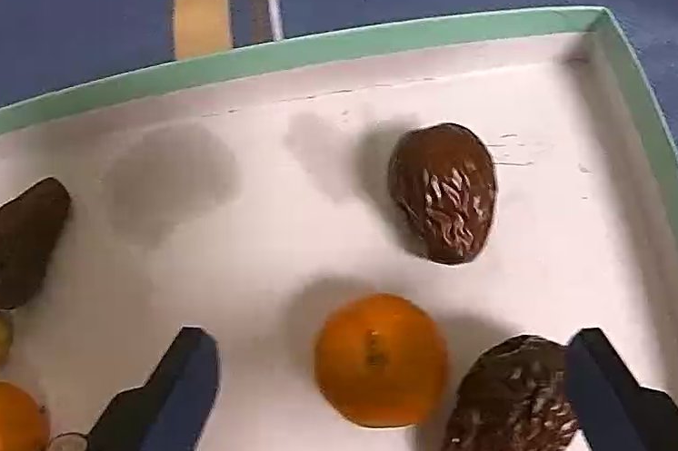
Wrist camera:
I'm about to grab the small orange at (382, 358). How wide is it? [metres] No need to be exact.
roughly 0.04 m
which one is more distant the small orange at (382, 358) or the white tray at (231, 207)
the white tray
